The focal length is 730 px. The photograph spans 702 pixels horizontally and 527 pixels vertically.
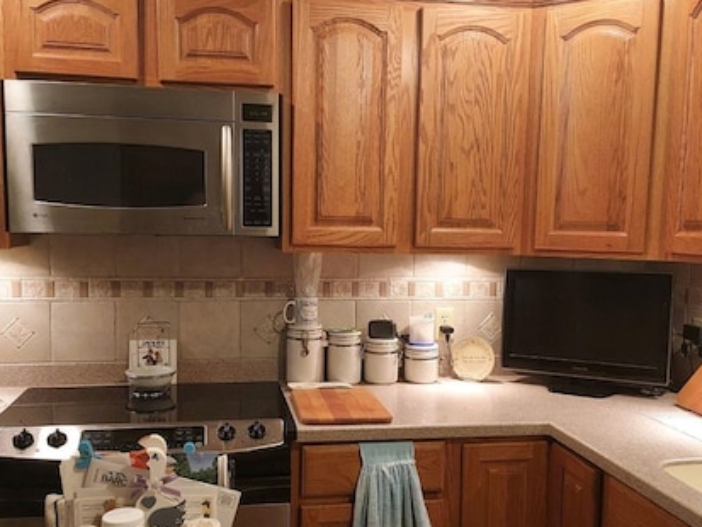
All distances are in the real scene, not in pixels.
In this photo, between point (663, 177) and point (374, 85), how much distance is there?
96cm

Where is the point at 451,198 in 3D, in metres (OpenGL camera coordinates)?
(0.34, 0.22, -2.48)

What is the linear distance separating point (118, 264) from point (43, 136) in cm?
57

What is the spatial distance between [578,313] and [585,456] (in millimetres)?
747

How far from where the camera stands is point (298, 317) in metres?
2.62

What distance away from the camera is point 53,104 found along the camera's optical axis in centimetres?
218

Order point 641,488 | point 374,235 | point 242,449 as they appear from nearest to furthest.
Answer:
point 641,488
point 242,449
point 374,235

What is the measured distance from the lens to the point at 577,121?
95.9 inches

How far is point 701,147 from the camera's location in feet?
7.03

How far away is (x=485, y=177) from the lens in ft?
8.19

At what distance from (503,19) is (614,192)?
677mm

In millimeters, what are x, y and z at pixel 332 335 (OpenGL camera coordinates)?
(-67, -261, -2622)

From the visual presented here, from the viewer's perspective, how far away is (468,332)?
2.84m

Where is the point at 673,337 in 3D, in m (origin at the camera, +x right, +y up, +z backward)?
(1.20, -0.28, -2.73)

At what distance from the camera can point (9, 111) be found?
7.14 ft

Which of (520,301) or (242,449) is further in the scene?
(520,301)

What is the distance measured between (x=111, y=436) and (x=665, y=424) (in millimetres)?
1627

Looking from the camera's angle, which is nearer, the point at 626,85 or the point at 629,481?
the point at 629,481

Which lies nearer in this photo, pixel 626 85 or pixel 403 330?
pixel 626 85

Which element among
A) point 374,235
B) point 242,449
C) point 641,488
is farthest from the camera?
point 374,235

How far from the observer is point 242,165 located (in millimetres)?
2308

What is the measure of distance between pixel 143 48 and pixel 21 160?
0.51m

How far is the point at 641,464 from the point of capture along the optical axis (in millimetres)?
1788
